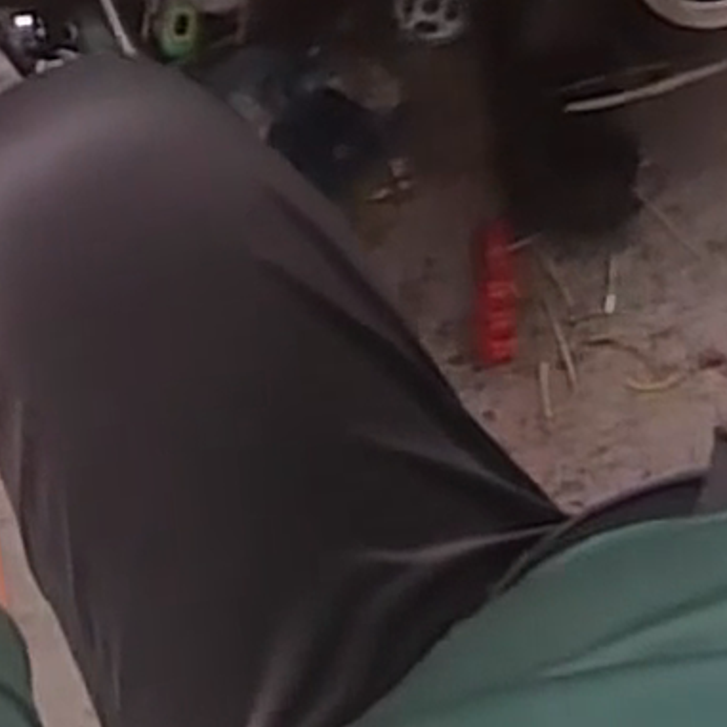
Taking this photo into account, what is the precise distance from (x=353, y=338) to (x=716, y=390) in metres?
0.457

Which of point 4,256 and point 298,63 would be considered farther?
point 298,63

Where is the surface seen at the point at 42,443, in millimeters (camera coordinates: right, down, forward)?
(-120, 30, 512)

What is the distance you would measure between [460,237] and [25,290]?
0.473 m

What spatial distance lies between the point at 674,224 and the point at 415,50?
8.14 inches

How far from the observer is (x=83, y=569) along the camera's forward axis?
522 mm

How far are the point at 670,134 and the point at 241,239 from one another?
494 millimetres

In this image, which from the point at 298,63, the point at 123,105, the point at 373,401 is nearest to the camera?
the point at 123,105

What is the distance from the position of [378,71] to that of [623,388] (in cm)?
26.6

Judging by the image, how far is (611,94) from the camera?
0.910m

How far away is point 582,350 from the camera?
937mm

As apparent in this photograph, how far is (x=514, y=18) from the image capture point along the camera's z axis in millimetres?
902

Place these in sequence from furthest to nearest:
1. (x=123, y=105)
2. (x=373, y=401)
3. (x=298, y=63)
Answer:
(x=298, y=63) > (x=373, y=401) > (x=123, y=105)

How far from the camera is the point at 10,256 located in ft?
1.604

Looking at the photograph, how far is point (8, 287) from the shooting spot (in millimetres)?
493

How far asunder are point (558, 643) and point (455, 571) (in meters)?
0.114

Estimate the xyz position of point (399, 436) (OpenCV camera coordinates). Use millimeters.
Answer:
(14, 29, 555)

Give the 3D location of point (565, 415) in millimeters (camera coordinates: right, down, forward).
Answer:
(135, 34, 939)

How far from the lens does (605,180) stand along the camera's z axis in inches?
36.35

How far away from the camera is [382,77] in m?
0.920

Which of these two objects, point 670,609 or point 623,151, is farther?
point 623,151

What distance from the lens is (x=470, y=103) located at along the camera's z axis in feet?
2.989

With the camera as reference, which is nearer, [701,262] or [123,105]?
[123,105]
